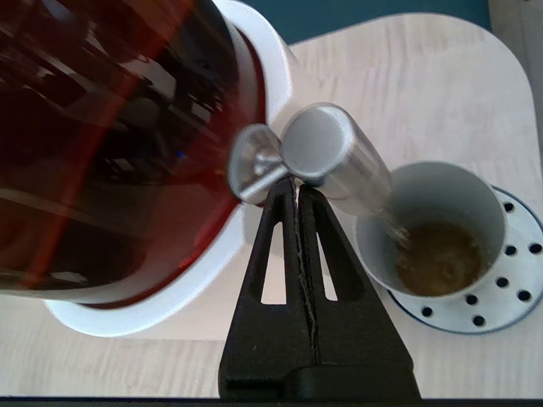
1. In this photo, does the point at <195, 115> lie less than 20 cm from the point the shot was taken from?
Yes
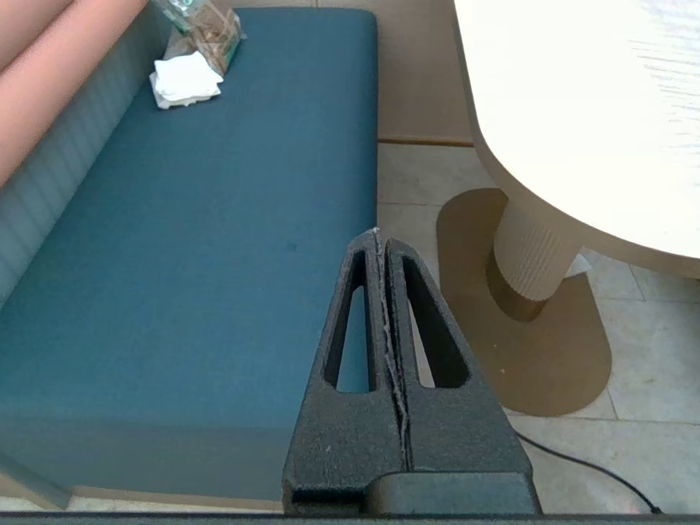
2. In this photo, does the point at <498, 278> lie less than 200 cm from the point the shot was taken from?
Yes
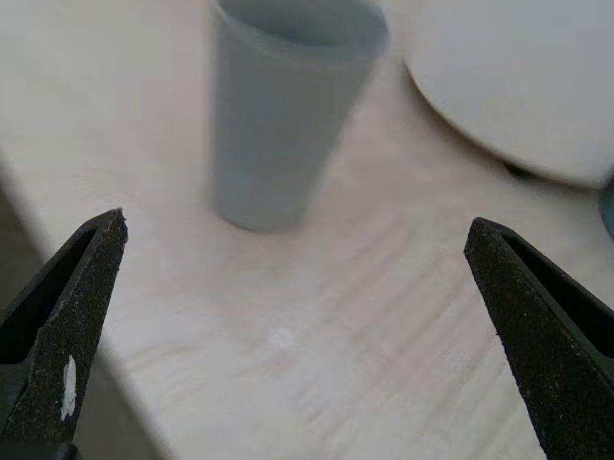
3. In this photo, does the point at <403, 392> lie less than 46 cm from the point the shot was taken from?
Yes
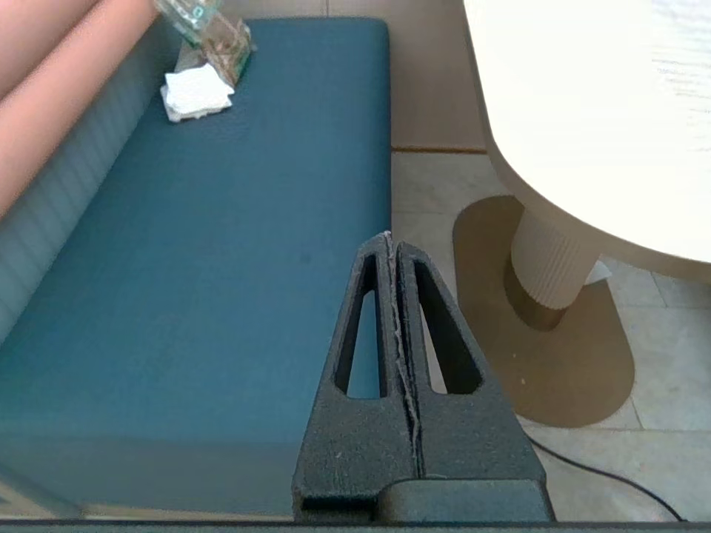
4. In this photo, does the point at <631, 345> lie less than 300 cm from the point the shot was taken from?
Yes
